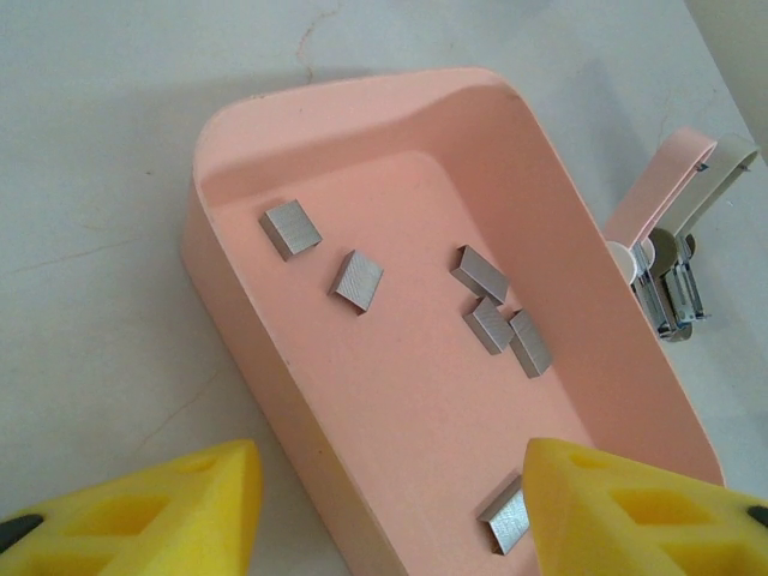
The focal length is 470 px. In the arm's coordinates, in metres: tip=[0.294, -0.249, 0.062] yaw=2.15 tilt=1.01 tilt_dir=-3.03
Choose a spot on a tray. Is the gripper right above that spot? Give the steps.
Tray: pixel (276, 396)
Going straight down, the gripper lands at: (315, 469)
Offset right in the picture ≈ -0.017 m
Offset up in the picture ≈ 0.015 m
Picture right, in the arm's axes = (cos(yaw), sin(yaw)) = (cos(2.15), sin(2.15)) = (-0.547, 0.837)
Picture up, in the arm's axes = (-sin(yaw), cos(yaw)) = (-0.837, -0.547)
Move = offset right × picture right + offset up × picture up = -0.017 × (-0.547, 0.837) + 0.015 × (-0.837, -0.547) = (-0.003, -0.022) m
Goal = tip + move = (0.294, -0.249) + (-0.003, -0.022) = (0.291, -0.271) m
Length of the move = √((-0.003)² + (-0.022)²) = 0.022 m
Lined up (within 0.02 m)? 0.022 ≥ 0.02, so no
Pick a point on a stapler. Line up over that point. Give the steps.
Stapler: pixel (667, 264)
Going straight down, the gripper lands at: (315, 469)
Offset right in the picture ≈ 0.201 m
Offset up in the picture ≈ 0.106 m
Picture right, in the arm's axes = (cos(yaw), sin(yaw)) = (cos(2.15), sin(2.15)) = (-0.547, 0.837)
Picture up, in the arm's axes = (-sin(yaw), cos(yaw)) = (-0.837, -0.547)
Move = offset right × picture right + offset up × picture up = 0.201 × (-0.547, 0.837) + 0.106 × (-0.837, -0.547) = (-0.199, 0.110) m
Goal = tip + move = (0.294, -0.249) + (-0.199, 0.110) = (0.095, -0.139) m
Length of the move = √((-0.199)² + 0.110²) = 0.227 m
Lined up before moving (within 0.02 m)? 0.227 ≥ 0.02, so no
